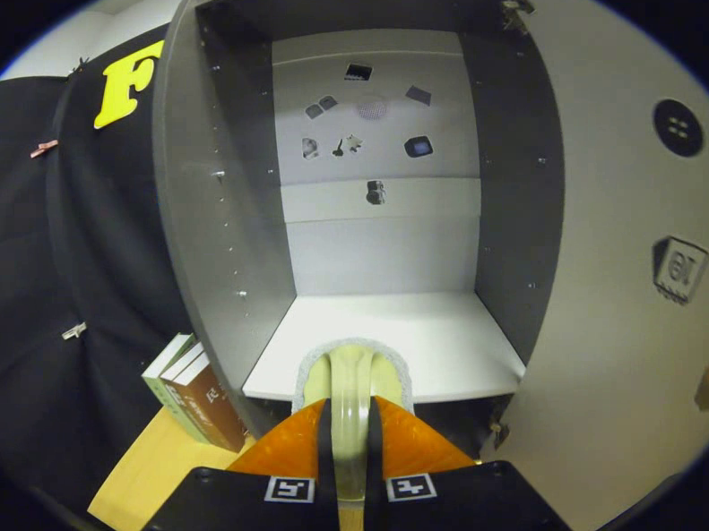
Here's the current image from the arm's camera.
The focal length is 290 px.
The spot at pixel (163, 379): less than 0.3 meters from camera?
no

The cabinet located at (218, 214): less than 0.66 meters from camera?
yes

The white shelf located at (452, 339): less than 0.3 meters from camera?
no

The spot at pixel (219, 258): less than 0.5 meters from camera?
yes

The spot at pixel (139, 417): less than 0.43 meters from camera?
no

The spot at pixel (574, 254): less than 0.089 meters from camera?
no

